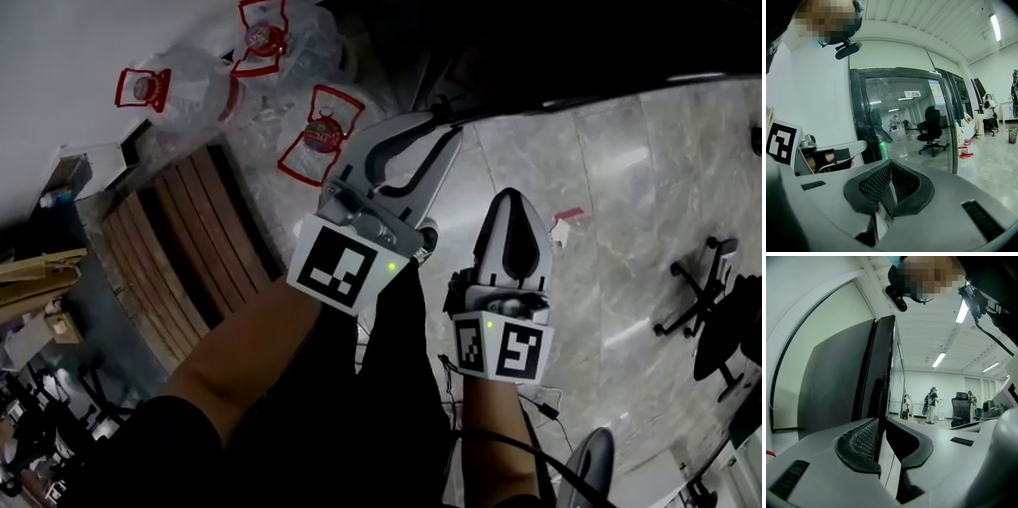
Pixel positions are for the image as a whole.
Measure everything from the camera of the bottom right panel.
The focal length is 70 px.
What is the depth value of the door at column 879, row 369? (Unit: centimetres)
11.4 cm.
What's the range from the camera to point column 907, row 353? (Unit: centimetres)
349.6 cm.
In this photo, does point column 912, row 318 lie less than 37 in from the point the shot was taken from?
No.
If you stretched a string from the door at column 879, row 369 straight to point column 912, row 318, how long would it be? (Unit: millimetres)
2488 mm.
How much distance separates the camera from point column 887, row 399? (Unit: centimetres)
10.5 cm.
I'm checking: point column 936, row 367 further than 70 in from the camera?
Yes.
